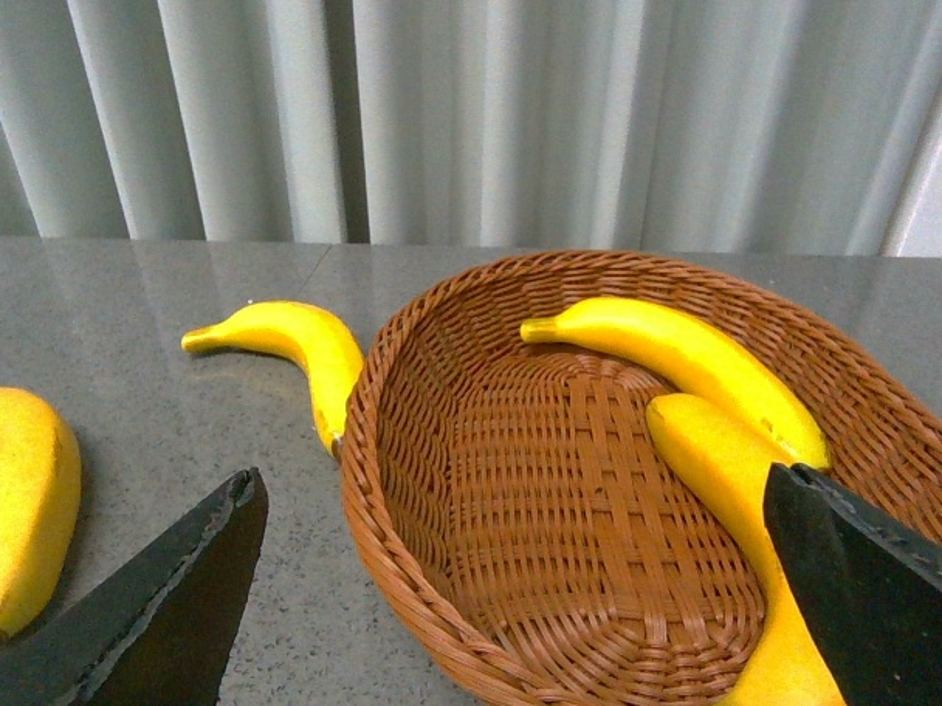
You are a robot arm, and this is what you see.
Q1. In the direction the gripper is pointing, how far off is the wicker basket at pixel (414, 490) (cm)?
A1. 14 cm

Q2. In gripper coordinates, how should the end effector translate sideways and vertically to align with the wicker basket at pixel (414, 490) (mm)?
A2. left by 24 mm, then down by 132 mm

